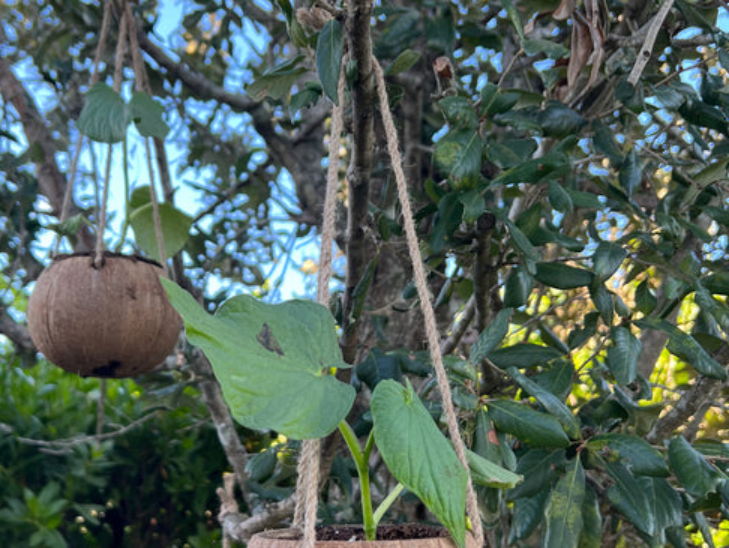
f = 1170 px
Q: Please, the length of the young plant seedling at column 320, row 404 (cm)? Number only.
A: 16.0
Q: what length is the green heart-shaped leaf at column 272, row 362
Use cm. Number only.
A: 9.7
Q: Roughly how far is the young plant seedling at column 320, row 404 from the jute rope hanger at column 425, row 308 in the actual scene (cm)? Number only.
A: 10.7
